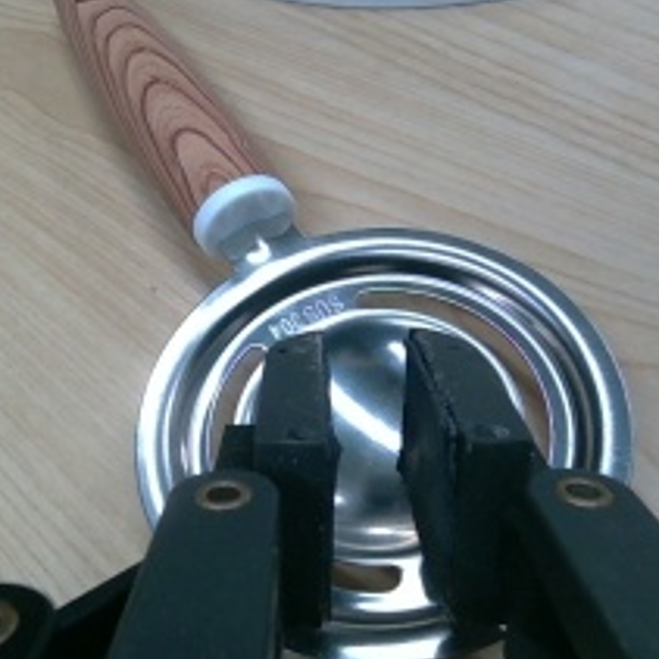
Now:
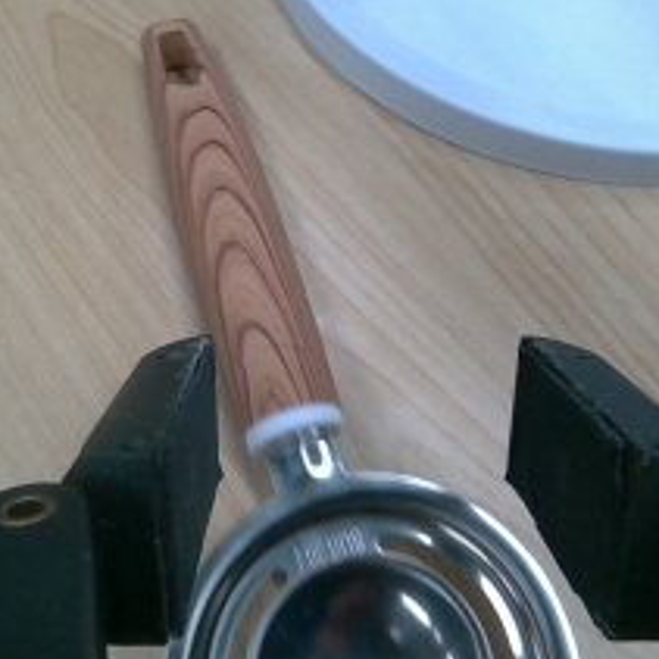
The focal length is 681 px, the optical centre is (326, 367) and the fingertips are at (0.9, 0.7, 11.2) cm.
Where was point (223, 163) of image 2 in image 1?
[135, 36]
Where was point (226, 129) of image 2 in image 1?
[134, 15]
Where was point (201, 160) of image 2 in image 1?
[114, 40]
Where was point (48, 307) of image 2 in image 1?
[5, 244]
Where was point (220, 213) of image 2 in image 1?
[137, 67]
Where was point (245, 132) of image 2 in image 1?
[157, 23]
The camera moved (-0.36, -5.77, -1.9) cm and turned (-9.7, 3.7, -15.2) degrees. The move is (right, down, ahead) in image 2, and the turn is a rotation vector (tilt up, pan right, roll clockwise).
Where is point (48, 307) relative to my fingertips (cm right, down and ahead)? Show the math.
Same point in image 1: (5, 244)
Lens distortion: small
Corrected for the turn = (5, 244) rotated by (9.7, -3.7, 15.2) degrees = (-7, 19)
Parallax in y = 19 - 307 = -288 px
Pixels from centre = 19 - 367 = -348 px
Depth = (focal length * move down - pixels from centre * move ahead) / parallax = (681 * (-5.77) - (-348) * (-1.9)) / (-288) = (-3929.37 - 661.2) / (-288) = -4590.57 / (-288) = 15.9 cm
Right of the camera = (x - centre x) * depth / focal length = (48 - 326) * 15.9 / 681 = -6.5 cm
Down from the camera = (y - centre y) * depth / focal length = (307 - 367) * 15.9 / 681 = -1.4 cm
From the fingertips = (right, down, depth) - fingertips = (-6.5, -1.4, 15.9) - (0.9, 0.7, 11.2) = (-7.4, -2.1, 4.7) cm
Would closing now pinch that exact spot? no
